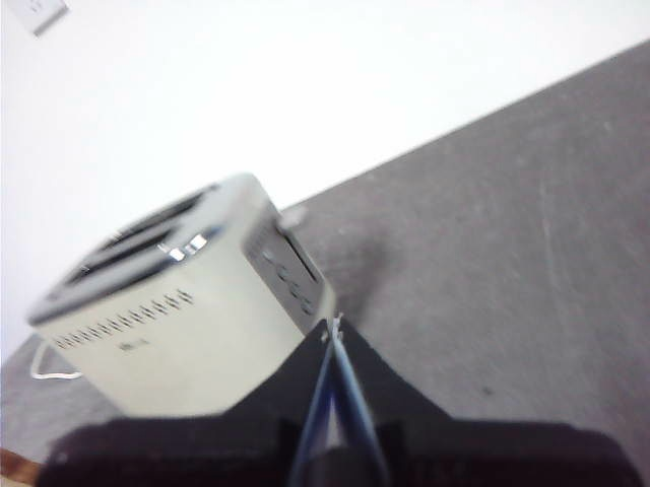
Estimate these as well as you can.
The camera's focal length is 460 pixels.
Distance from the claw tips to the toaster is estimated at 27.2 cm.
